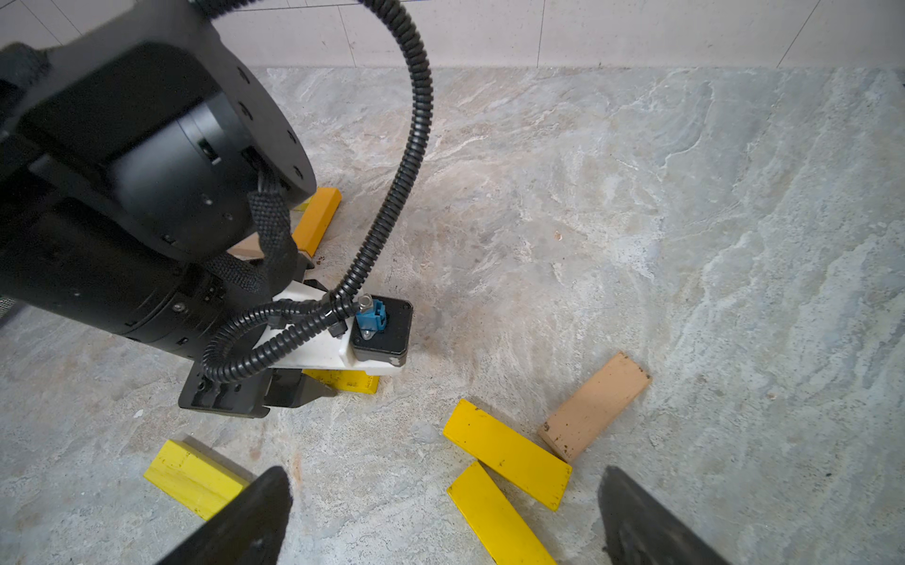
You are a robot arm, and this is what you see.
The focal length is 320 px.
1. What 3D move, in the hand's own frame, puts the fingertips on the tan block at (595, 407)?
right 4.5in; down 3.3in; forward 4.6in
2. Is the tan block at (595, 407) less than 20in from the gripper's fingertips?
yes
